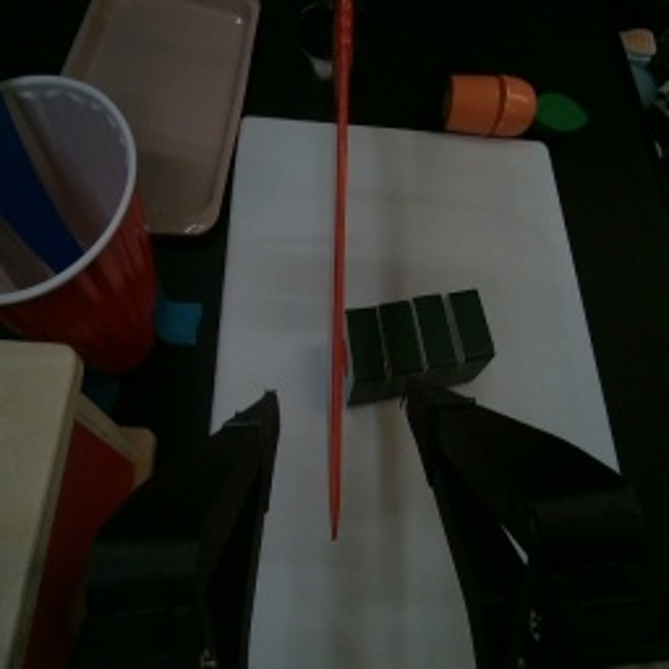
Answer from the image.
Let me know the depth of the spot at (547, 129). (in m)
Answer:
It's 0.370 meters away.
